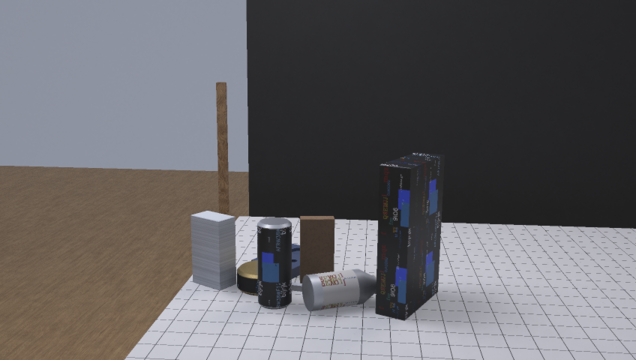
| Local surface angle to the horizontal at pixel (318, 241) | 90° |
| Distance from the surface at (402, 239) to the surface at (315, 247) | 19.9 cm |
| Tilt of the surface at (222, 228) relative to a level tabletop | 90° |
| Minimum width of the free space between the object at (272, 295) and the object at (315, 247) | 6.5 cm |
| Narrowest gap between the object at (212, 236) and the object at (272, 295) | 7.9 cm |
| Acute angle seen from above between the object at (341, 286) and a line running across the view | 21° |
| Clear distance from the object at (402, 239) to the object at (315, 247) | 11.6 cm |
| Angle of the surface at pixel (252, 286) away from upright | 0° |
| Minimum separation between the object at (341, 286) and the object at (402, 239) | 0.6 cm |
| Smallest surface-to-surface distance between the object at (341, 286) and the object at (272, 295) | 1.6 cm |
